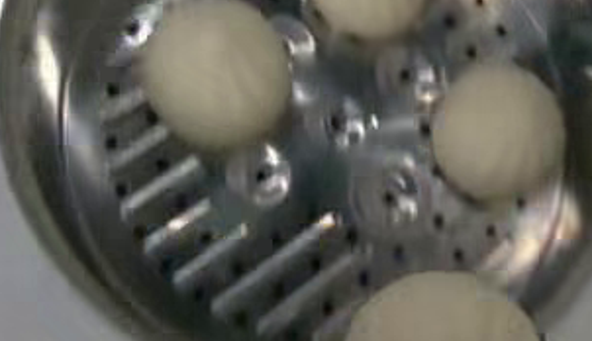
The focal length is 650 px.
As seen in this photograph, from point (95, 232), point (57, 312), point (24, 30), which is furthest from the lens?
point (57, 312)

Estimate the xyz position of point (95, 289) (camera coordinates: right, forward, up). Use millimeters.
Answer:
(-81, 282, -50)

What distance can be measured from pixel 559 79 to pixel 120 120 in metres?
0.240

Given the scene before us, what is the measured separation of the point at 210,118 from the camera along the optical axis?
0.336 m

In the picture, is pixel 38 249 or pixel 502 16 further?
pixel 38 249

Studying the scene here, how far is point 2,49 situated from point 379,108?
0.182 meters

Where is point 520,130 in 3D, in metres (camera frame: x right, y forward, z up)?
(0.117, 0.328, 0.022)

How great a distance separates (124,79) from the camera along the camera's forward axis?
14.71 inches

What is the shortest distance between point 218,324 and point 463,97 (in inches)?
6.98

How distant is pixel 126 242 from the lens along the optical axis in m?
0.352

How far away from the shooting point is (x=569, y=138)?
0.337 meters

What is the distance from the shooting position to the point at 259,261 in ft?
1.158

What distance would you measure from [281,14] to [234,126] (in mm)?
84

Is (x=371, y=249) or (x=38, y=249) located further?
(x=38, y=249)

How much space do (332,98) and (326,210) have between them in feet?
0.209

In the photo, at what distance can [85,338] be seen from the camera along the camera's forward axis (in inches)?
19.19

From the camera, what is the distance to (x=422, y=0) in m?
0.360

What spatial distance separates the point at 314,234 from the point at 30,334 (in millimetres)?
250

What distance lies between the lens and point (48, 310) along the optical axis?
19.38 inches

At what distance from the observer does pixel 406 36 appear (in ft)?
1.236

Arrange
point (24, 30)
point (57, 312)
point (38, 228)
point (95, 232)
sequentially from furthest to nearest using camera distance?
1. point (57, 312)
2. point (95, 232)
3. point (24, 30)
4. point (38, 228)

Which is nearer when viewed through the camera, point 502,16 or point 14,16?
point 14,16

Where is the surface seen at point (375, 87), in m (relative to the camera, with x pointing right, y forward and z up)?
(0.046, 0.374, 0.047)
